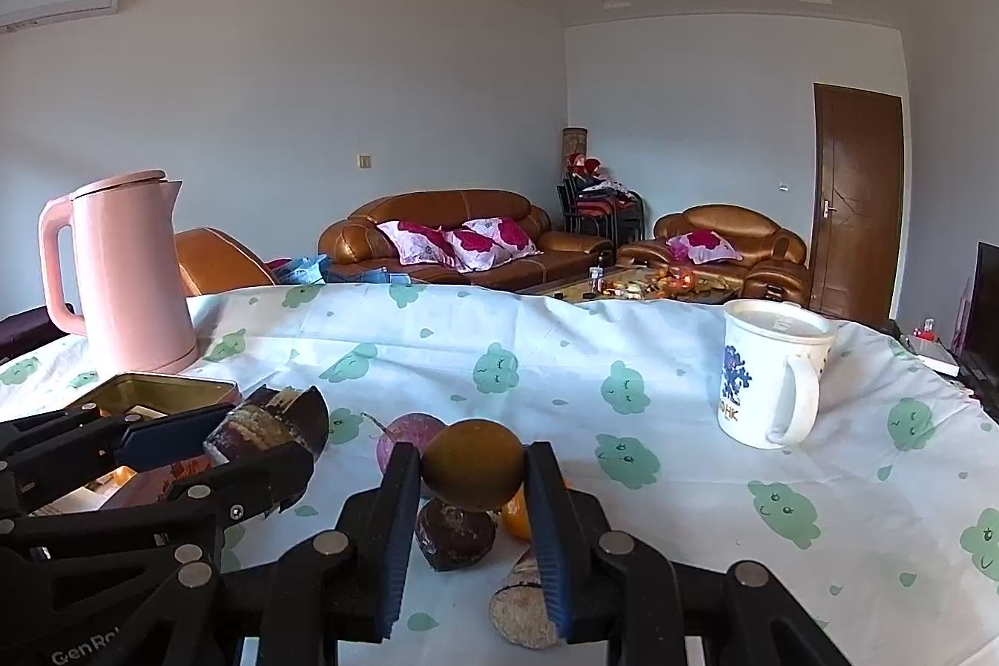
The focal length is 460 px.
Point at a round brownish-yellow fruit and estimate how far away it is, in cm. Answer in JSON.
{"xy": [472, 464], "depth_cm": 11.3}
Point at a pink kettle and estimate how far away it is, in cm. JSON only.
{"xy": [135, 320], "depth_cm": 39.7}
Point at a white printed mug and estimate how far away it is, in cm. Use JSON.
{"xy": [778, 344], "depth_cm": 26.0}
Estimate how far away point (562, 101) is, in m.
4.27
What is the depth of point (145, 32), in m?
1.61
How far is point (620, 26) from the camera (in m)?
3.68
